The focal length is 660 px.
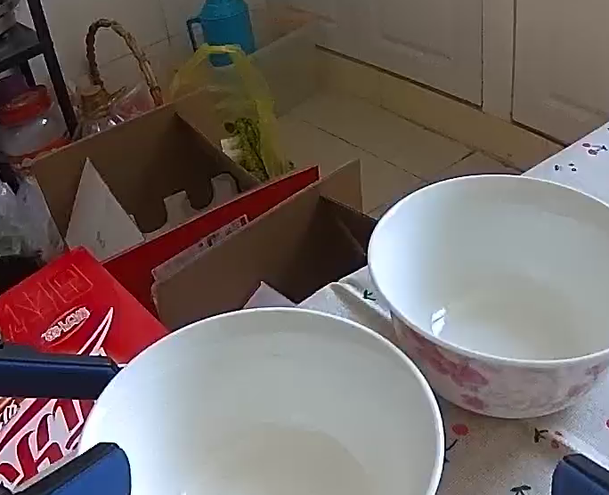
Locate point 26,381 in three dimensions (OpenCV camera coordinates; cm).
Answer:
(-9.4, 4.4, 20.7)

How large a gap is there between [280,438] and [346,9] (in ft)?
4.949

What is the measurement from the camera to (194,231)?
741 millimetres

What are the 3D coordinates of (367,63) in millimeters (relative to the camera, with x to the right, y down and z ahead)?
(153, -463, 1622)

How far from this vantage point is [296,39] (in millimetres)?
1623

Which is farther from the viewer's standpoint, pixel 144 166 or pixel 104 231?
pixel 144 166

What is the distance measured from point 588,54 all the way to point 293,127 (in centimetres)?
76.5

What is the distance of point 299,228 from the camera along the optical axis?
0.762 metres

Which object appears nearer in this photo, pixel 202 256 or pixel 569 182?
pixel 569 182

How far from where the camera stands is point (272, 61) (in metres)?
1.602

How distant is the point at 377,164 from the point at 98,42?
2.461ft

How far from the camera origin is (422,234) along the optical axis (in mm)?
271

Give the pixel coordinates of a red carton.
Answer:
(44, 341)

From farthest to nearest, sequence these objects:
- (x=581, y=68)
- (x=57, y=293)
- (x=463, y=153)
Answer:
(x=463, y=153) > (x=581, y=68) > (x=57, y=293)

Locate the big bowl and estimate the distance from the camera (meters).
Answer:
[267,457], 0.232 meters

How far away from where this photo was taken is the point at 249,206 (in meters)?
0.765

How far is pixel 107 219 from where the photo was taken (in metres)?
0.852

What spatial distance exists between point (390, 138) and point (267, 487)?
1.374 metres

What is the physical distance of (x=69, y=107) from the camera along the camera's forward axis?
1.286 metres
